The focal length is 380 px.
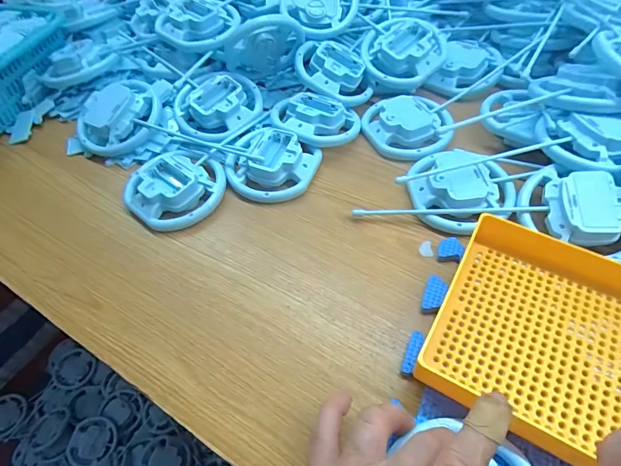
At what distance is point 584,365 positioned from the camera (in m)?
0.27

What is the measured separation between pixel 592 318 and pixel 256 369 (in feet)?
0.85

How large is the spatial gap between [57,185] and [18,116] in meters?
0.18

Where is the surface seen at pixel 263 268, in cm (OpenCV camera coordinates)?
(-4.4, 3.3, 35.2)

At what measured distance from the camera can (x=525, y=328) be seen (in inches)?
11.24

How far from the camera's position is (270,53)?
508 millimetres

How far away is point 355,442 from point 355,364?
0.09 meters

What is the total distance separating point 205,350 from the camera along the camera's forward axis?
30.5 centimetres

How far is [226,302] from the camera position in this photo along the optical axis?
1.079 ft

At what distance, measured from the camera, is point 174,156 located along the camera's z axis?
41.6cm

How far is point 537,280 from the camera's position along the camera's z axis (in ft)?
1.02

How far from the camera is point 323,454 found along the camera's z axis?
0.715ft

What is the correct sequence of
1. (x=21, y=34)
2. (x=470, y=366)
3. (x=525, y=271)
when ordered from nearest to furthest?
(x=470, y=366) < (x=525, y=271) < (x=21, y=34)

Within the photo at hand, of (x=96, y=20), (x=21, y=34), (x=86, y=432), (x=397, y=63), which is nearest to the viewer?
(x=397, y=63)

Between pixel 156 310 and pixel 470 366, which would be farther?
pixel 156 310

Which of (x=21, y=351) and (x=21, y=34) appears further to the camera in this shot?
(x=21, y=351)

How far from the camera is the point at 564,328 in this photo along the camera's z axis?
28.4 centimetres

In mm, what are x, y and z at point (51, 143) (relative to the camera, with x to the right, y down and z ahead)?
(-342, -118, 501)

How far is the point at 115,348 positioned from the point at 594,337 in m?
0.37

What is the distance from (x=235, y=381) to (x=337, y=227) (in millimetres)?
170

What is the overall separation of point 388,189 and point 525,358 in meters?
0.20

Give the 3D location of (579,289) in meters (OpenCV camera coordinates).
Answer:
(0.215, 0.045, 0.303)

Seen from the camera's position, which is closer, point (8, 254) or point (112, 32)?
point (8, 254)
